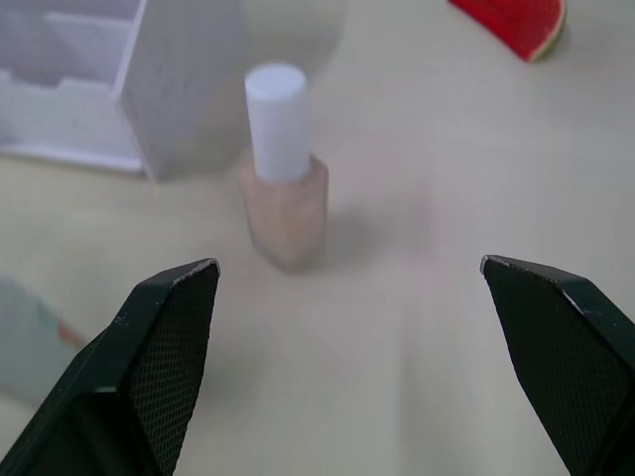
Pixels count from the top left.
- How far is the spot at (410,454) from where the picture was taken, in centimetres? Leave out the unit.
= 16.1
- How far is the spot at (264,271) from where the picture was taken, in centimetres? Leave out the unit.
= 22.2
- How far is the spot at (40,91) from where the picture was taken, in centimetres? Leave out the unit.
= 23.3
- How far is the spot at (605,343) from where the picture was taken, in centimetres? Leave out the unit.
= 6.0
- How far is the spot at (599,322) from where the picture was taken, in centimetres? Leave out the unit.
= 6.4
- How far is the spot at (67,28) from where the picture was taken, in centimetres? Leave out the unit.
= 23.0
